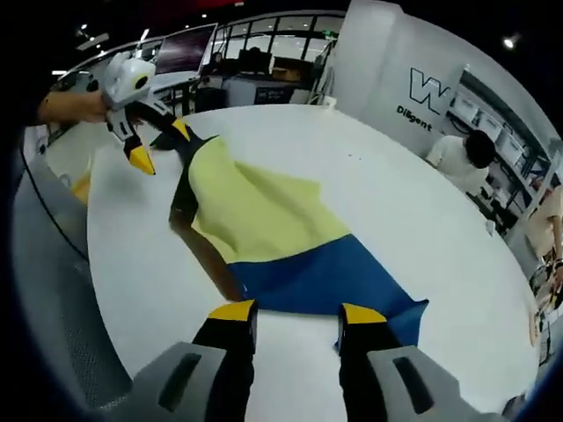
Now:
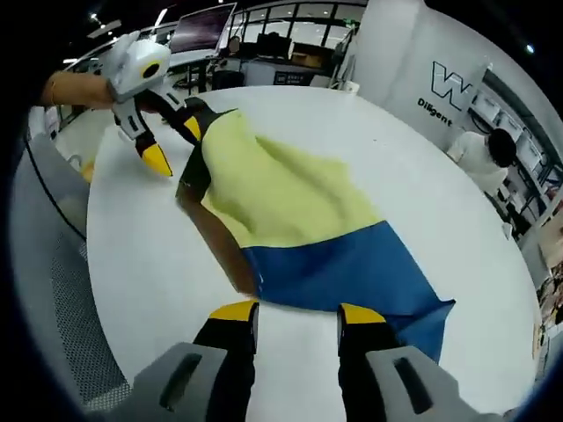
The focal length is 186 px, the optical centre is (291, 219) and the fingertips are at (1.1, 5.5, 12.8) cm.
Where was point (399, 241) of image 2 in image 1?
[366, 251]
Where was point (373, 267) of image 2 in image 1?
[342, 275]
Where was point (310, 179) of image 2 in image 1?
[284, 201]
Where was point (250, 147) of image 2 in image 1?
[230, 173]
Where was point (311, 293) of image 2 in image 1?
[293, 299]
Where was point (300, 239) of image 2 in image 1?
[277, 254]
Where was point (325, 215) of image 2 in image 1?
[297, 232]
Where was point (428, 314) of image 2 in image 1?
[403, 313]
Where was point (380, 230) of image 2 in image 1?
[346, 243]
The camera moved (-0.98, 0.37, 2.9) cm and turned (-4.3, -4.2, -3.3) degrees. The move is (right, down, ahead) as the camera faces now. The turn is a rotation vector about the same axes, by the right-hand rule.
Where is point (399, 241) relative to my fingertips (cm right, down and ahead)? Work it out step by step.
Same point in image 1: (366, 251)
Lens distortion: too large to triangulate
Depth ~ 16.8 cm
Right of the camera ~ 11.2 cm
Down from the camera ~ 2.2 cm
Offset = (right, down, depth) - fingertips = (11.2, 2.2, 16.8) - (1.1, 5.5, 12.8) = (10.1, -3.3, 4.0) cm
Between the fingers? no
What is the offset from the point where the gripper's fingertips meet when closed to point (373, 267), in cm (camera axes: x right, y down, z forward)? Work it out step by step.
Same point in image 1: (342, 275)
Lens distortion: too large to triangulate
Depth ~ 15.0 cm
Right of the camera ~ 7.3 cm
Down from the camera ~ 4.3 cm
Offset = (right, down, depth) - fingertips = (7.3, 4.3, 15.0) - (1.1, 5.5, 12.8) = (6.2, -1.2, 2.2) cm
Between the fingers? no
